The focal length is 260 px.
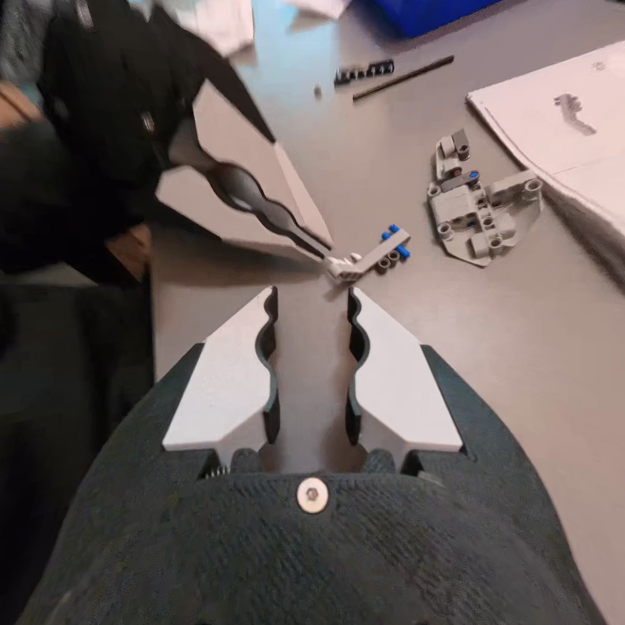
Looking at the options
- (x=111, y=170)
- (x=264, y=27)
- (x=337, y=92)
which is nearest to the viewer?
(x=111, y=170)

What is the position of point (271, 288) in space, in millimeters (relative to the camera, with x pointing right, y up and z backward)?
(-21, 12, -133)

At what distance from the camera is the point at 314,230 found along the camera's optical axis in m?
0.159

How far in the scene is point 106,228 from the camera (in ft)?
0.831

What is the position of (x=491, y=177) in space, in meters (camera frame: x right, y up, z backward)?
(0.128, 0.097, -0.188)

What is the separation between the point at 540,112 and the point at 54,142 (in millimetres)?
370

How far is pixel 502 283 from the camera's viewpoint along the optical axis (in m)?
0.160

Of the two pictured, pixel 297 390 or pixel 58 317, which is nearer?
pixel 297 390

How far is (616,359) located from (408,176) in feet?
0.549

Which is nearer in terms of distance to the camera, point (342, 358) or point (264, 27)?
point (342, 358)

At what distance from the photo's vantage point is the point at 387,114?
232 millimetres

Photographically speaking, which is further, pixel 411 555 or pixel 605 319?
pixel 605 319

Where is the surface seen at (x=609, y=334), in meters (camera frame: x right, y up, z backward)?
(0.157, -0.011, -0.139)

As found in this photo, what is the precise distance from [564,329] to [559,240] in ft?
0.194

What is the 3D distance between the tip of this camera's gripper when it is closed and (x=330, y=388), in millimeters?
61

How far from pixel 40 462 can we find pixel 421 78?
414 millimetres

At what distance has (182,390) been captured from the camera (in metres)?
0.075

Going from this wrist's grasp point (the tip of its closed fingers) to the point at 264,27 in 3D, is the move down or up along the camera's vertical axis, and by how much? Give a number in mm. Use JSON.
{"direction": "up", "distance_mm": 341}

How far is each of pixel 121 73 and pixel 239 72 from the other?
0.802 ft

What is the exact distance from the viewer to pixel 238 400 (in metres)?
0.072

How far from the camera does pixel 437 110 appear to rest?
223 millimetres

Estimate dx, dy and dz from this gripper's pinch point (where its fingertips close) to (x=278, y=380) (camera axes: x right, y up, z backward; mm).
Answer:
(-21, -57, -12)

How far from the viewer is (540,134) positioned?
190mm

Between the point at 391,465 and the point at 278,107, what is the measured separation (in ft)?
1.055

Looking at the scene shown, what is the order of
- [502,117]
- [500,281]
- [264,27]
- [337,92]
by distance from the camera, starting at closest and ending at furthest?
[500,281]
[502,117]
[337,92]
[264,27]

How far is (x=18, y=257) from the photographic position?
0.803 ft

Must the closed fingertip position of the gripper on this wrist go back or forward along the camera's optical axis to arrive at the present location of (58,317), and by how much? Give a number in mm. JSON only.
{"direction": "forward", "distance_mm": 64}
